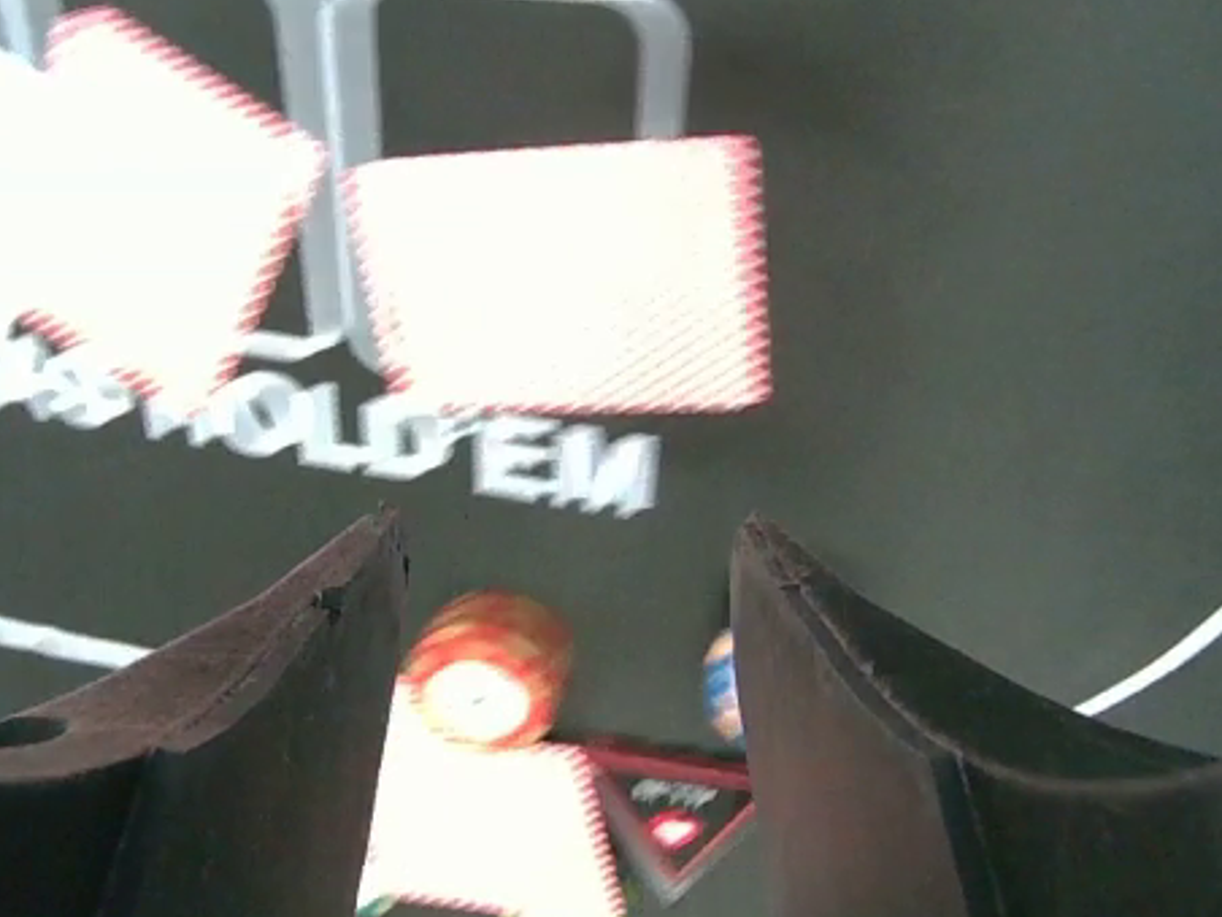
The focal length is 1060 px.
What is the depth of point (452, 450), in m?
0.272
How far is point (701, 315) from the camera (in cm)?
23.8
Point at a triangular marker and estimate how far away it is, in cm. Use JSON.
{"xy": [669, 804], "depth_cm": 30.9}
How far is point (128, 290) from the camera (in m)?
0.272
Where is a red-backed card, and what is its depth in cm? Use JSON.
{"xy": [560, 271], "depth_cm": 24.1}
